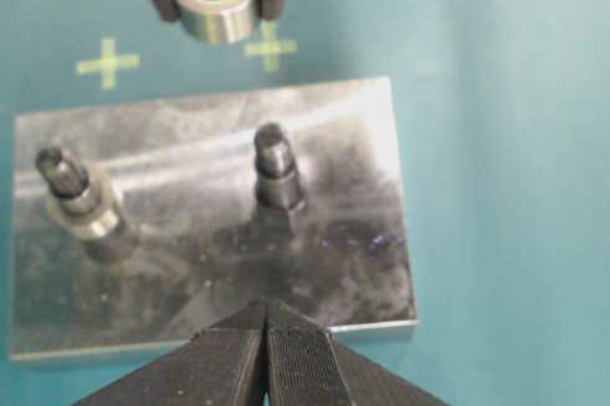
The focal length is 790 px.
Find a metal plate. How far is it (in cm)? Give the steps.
Position in the image: (178, 155)
Edges: (13, 237), (402, 201)
Apparent size = √((402 − 13)² + (237 − 201)²) = 391 px
Actual size ≈ 14.8 cm
Depth = focal length × actual size / apparent size = 790 × 14.8 / 391 = 29.9 cm
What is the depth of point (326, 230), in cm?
29.2
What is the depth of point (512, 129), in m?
0.321
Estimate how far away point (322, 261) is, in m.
0.288
